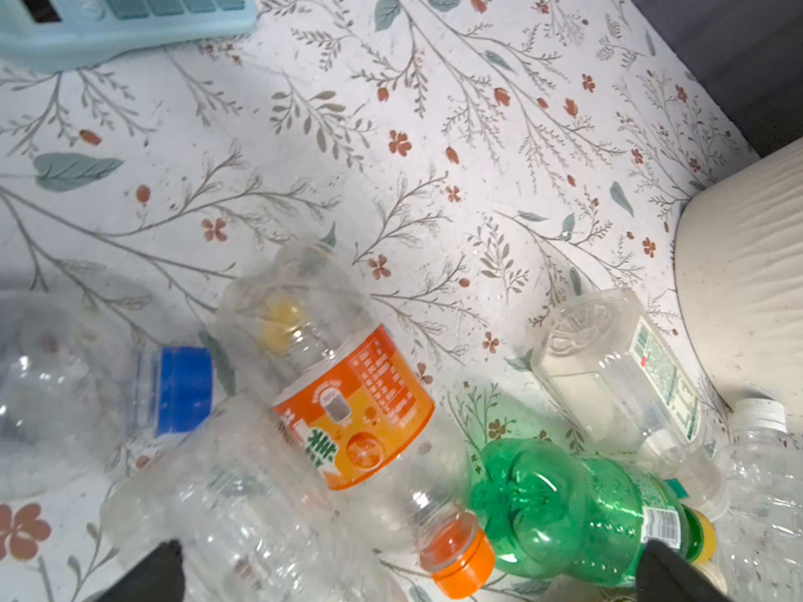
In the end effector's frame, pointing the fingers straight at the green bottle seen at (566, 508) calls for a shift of 7.5cm to the right and 8.2cm down.
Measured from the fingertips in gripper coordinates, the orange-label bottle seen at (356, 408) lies 1.8cm to the left, 2.2cm down and 7.8cm forward.
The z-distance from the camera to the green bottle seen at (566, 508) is 20.9cm.
